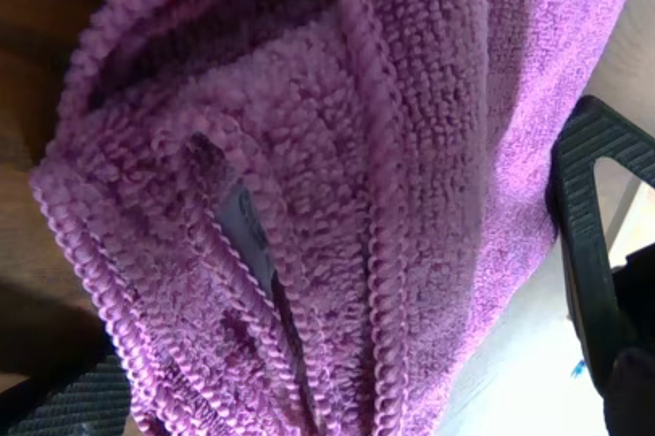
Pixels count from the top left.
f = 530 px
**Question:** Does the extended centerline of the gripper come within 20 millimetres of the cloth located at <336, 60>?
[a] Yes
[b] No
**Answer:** b

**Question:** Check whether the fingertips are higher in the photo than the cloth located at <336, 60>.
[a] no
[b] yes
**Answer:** a

